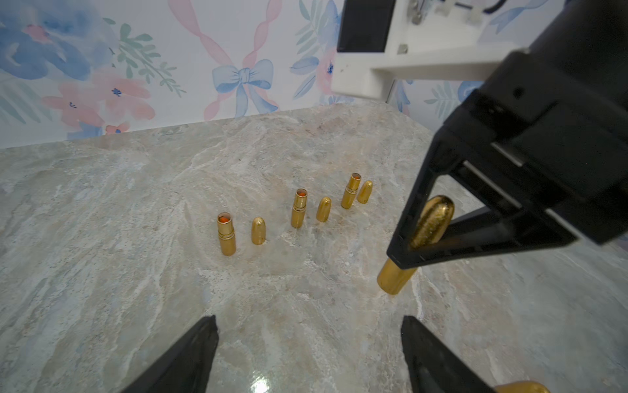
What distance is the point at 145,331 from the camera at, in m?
It's roughly 0.215 m from the lens.
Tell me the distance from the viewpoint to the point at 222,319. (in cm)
About 23.3 cm.
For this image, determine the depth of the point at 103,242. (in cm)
Depth: 26.8 cm.
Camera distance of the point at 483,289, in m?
It's 0.312 m away.
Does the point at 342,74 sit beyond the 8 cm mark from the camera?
Yes.
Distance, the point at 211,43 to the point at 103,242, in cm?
That's roughly 37.7 cm.
